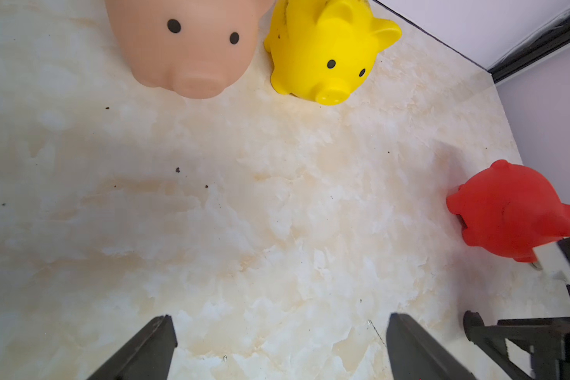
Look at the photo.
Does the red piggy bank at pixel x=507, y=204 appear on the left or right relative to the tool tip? right
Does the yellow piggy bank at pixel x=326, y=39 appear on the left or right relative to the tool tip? right
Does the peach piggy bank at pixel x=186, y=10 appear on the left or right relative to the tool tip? left
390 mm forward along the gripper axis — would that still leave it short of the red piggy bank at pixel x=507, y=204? No
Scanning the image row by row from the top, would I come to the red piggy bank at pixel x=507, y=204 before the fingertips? Yes
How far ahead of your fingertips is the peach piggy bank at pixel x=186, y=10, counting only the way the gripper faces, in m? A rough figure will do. 0.11
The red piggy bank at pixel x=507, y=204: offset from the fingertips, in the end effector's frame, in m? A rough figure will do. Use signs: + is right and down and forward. 0.26, 0.07, 0.20
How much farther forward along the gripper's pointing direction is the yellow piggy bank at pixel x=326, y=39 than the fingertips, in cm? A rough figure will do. 18
